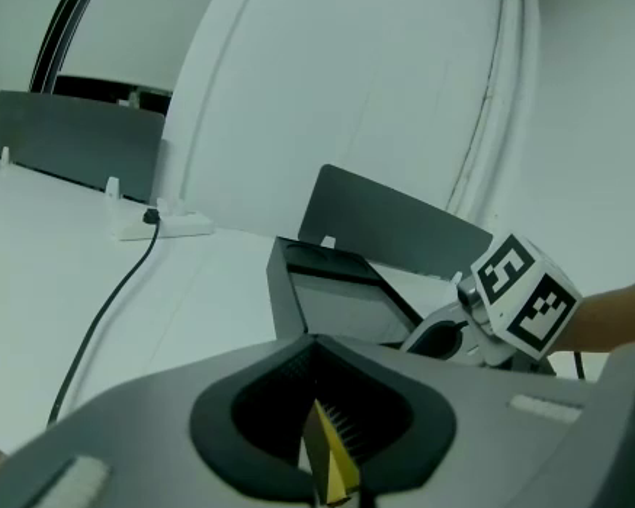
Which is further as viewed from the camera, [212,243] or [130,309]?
[212,243]

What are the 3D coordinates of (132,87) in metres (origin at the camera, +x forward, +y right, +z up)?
(0.536, -0.710, 0.613)

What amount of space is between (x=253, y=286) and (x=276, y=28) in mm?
737

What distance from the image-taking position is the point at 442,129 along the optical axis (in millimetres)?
695

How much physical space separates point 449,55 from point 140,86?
1.210 metres

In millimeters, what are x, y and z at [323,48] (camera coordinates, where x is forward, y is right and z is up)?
(506, 21, 631)

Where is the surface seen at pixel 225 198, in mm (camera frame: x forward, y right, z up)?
(636, -286, 171)

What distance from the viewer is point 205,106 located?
1.664 ft

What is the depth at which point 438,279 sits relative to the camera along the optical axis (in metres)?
0.831

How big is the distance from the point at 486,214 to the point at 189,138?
46.52 inches

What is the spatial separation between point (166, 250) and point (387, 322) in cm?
41.3

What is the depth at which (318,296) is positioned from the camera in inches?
12.38

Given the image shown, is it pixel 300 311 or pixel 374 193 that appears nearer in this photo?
pixel 300 311

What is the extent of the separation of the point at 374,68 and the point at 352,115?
0.186 metres

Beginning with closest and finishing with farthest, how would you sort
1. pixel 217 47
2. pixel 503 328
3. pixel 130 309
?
1. pixel 503 328
2. pixel 130 309
3. pixel 217 47

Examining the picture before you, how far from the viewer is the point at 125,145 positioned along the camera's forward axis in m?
0.422

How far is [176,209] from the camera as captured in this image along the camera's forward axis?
0.461m

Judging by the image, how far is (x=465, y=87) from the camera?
63.9 centimetres

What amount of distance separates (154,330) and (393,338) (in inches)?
11.72

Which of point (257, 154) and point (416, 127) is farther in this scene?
point (416, 127)

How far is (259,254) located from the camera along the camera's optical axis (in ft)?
1.696

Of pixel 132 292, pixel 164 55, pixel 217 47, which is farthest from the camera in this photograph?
pixel 164 55

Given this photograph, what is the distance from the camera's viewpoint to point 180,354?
0.702 ft
